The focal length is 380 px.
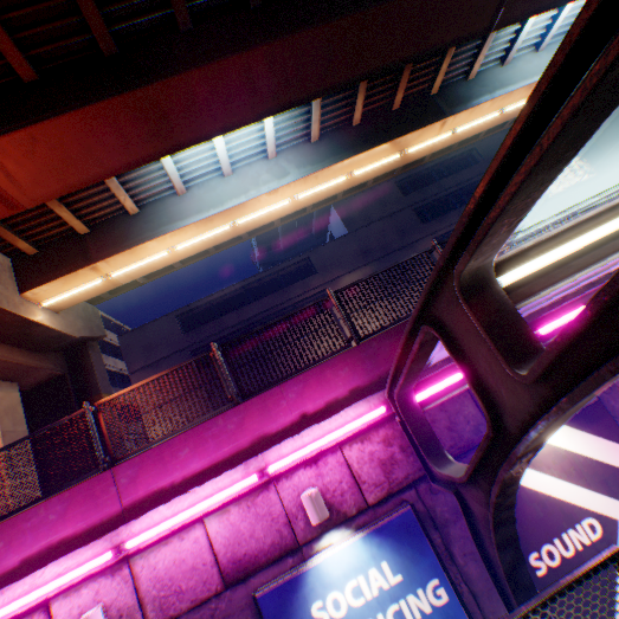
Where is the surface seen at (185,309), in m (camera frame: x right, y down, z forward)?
(-9.45, -0.11, 28.46)

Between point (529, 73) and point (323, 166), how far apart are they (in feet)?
31.6

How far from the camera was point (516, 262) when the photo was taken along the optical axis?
123 inches

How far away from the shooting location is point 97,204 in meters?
12.0

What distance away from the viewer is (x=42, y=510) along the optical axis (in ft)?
20.0

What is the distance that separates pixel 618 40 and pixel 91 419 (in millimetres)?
8038

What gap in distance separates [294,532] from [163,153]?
8.94 meters

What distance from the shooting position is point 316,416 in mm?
6622

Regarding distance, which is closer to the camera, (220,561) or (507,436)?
(507,436)

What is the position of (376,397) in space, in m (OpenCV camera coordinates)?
(1.12, 1.44, 6.52)

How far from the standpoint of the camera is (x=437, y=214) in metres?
32.1

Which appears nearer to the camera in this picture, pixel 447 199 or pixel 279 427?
pixel 279 427

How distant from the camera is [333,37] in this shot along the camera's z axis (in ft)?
28.4

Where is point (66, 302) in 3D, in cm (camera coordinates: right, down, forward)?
(-888, -31, 1358)

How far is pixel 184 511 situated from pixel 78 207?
34.1ft

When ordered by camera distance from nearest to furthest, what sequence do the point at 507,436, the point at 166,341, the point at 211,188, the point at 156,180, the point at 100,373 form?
the point at 507,436 < the point at 156,180 < the point at 211,188 < the point at 100,373 < the point at 166,341

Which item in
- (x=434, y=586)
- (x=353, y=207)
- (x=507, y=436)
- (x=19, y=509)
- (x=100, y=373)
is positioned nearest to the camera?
(x=507, y=436)

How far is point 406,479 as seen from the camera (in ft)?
20.8

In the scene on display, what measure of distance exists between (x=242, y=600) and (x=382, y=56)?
12.3 metres

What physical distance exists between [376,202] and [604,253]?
29.8 m

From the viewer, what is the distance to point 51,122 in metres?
7.39

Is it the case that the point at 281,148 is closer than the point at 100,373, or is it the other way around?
the point at 281,148

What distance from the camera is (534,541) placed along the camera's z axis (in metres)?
6.06
